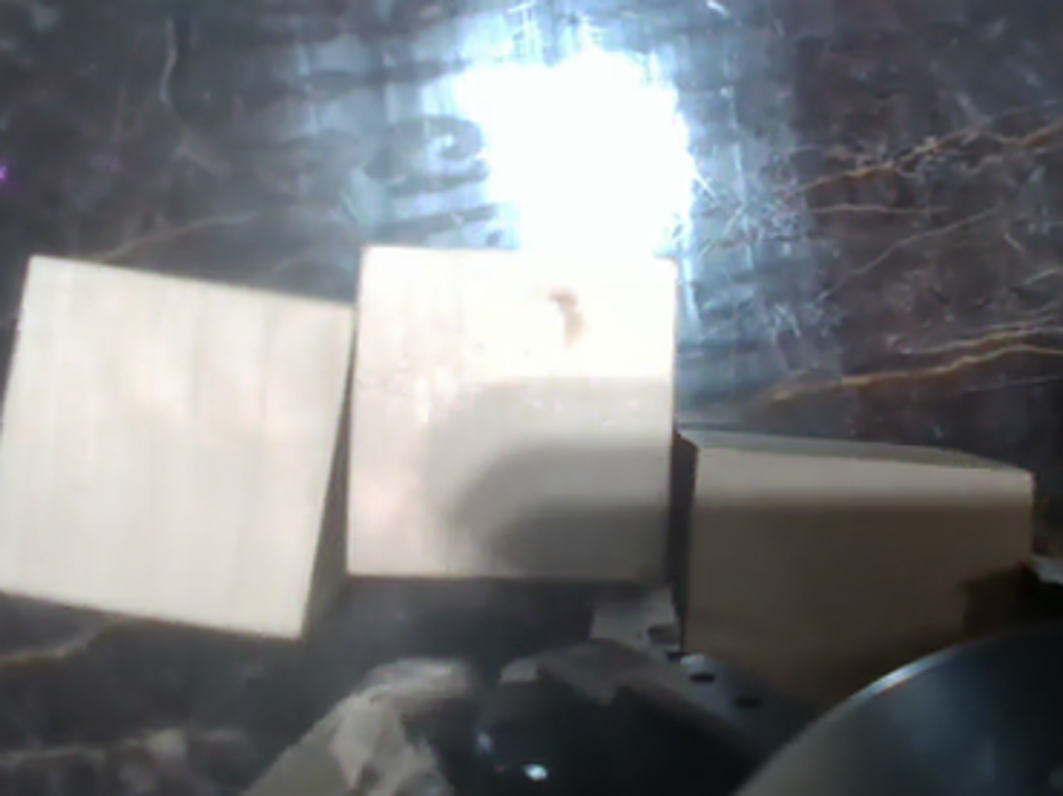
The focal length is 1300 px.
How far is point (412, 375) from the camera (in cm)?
19.5
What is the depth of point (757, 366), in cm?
24.7
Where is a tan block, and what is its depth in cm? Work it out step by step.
Pixel: (854, 535)
Endpoints: (690, 560), (982, 582)
Span in the image = √((982 - 690)² + (582 - 560)²) = 293 px
Real span ≈ 4.0 cm
Depth = focal length · real span / span in the image = 1300 · 4.0 / 293 = 17.7 cm
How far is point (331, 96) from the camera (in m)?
0.243
